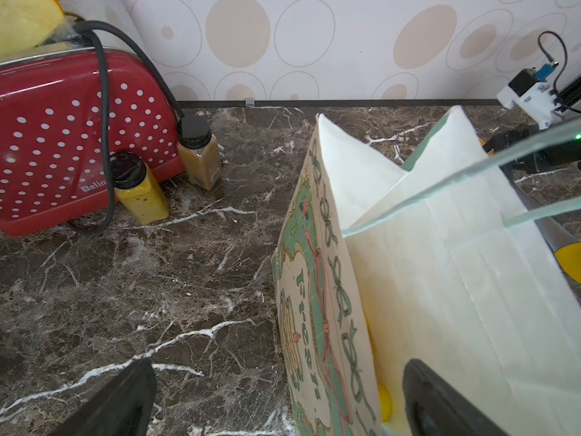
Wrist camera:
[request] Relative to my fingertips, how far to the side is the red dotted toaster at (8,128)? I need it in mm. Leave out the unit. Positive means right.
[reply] -252
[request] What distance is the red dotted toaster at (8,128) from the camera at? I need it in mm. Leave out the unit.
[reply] 241
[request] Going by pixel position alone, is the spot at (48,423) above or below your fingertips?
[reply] below
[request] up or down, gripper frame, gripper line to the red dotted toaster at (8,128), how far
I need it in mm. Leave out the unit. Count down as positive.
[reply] -59
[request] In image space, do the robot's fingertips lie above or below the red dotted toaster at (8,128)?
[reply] below
